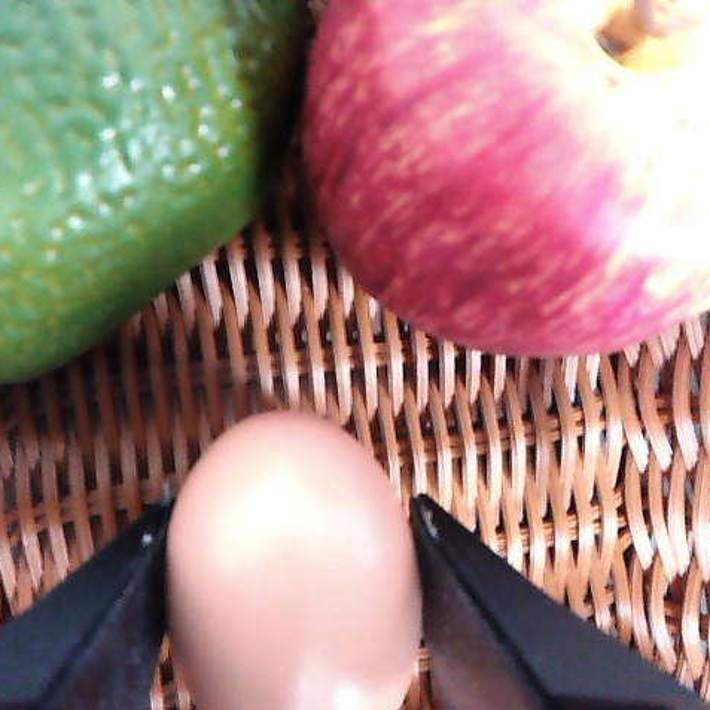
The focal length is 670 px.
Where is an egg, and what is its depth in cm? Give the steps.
Location: (295, 596)
Opposite edges: (168, 562), (416, 562)
Apparent size = 416 - 168 = 248 px
True size: about 3.8 cm
Depth = focal length * true size / apparent size = 670 * 3.8 / 248 = 10.3 cm
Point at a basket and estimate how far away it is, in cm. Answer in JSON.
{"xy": [599, 468], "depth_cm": 14.0}
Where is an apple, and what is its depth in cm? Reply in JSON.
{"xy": [529, 167], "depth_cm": 6.7}
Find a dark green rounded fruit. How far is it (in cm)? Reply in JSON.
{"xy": [23, 164], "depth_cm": 7.8}
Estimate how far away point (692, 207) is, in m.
0.067
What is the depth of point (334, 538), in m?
0.098
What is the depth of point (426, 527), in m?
0.111
